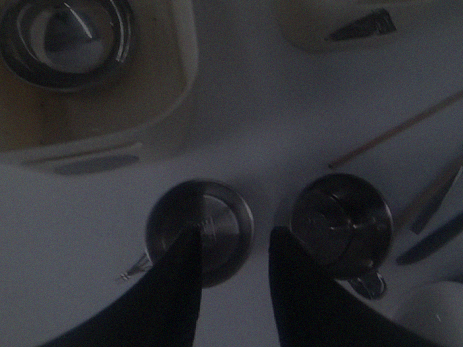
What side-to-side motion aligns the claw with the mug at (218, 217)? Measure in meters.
left by 0.014
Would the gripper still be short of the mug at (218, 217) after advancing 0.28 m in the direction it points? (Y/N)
N.
